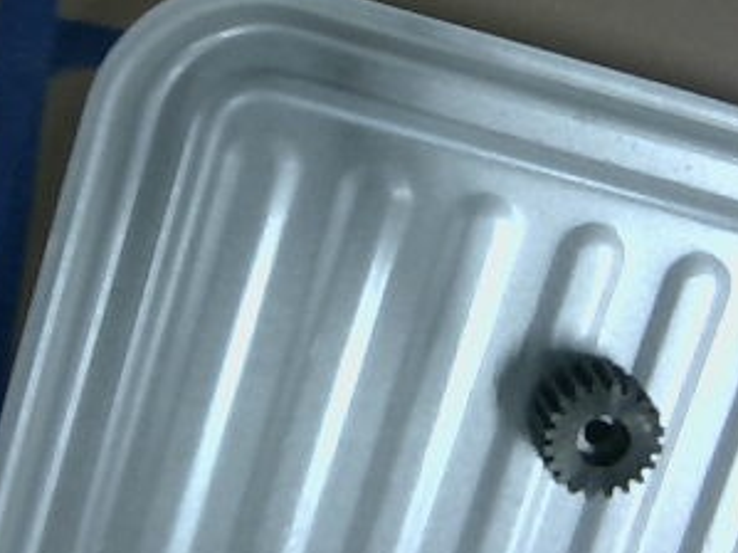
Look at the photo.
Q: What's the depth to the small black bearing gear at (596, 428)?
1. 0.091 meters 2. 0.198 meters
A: 2
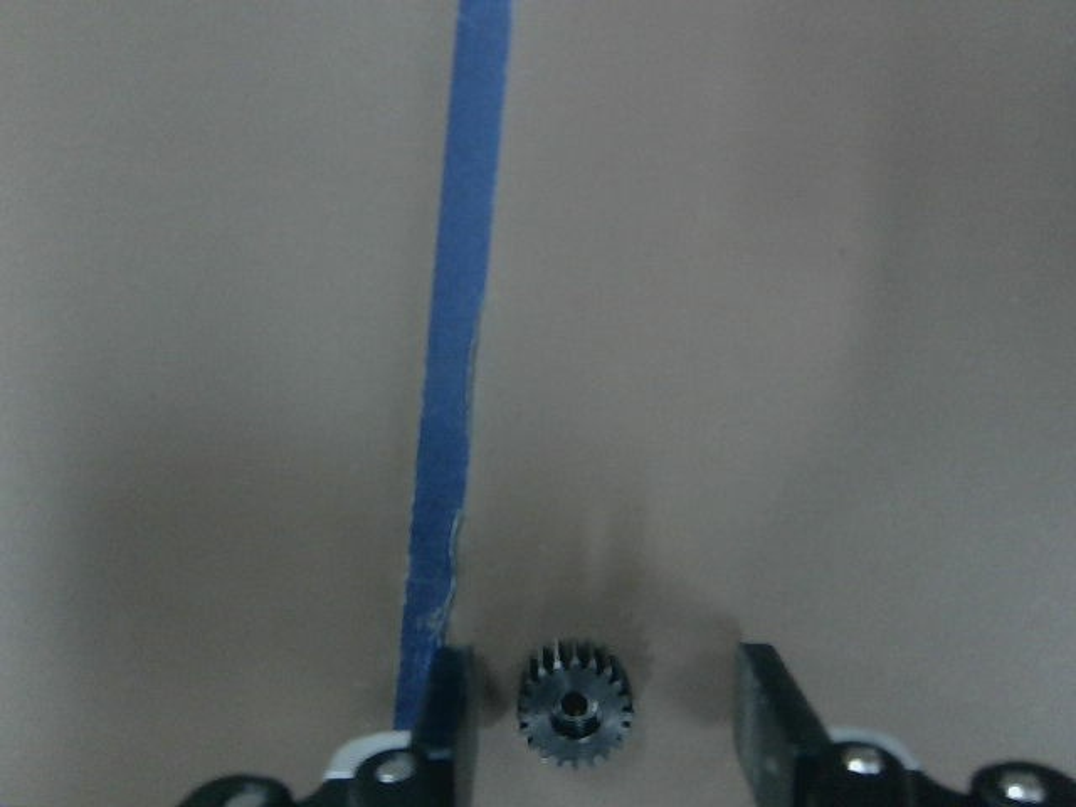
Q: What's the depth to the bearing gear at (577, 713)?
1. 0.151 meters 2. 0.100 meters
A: 1
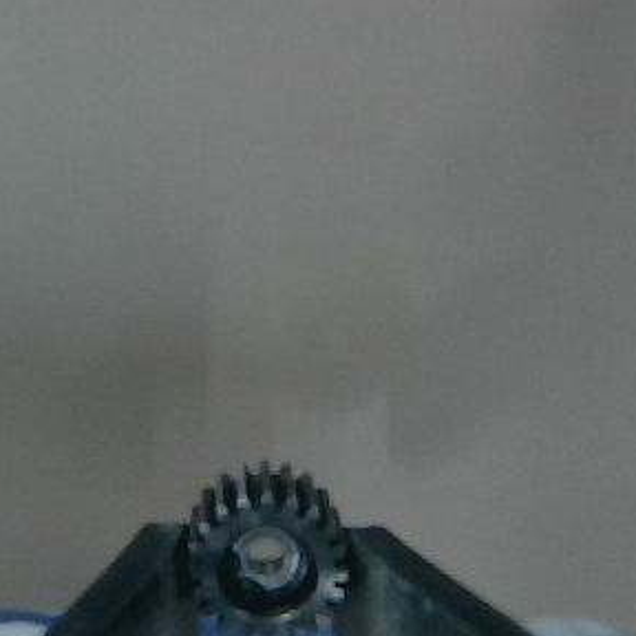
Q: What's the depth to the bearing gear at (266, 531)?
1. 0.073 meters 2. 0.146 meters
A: 2
